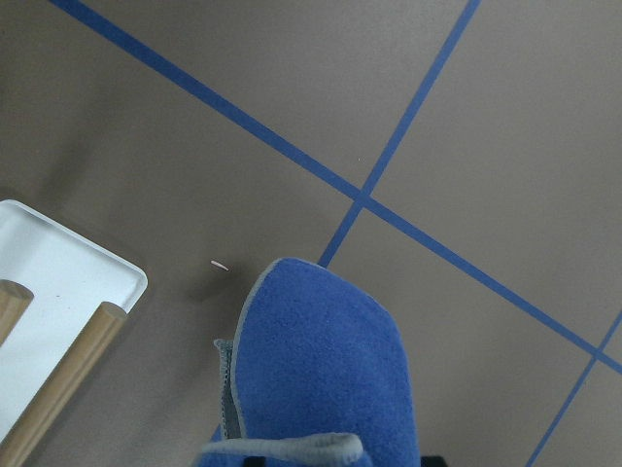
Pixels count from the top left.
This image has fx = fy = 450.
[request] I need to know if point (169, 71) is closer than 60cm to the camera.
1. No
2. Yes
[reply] 2.
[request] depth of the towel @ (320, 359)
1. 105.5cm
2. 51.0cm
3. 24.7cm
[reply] 3.
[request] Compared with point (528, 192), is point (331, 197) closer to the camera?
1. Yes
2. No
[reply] 1.
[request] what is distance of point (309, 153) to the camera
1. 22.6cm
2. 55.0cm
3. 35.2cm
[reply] 3.
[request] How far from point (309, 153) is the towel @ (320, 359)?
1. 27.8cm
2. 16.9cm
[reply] 2.
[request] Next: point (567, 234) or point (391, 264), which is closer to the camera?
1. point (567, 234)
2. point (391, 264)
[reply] 2.
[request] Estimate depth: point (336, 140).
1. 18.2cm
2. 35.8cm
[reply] 2.
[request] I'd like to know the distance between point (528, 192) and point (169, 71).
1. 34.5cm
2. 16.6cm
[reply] 1.
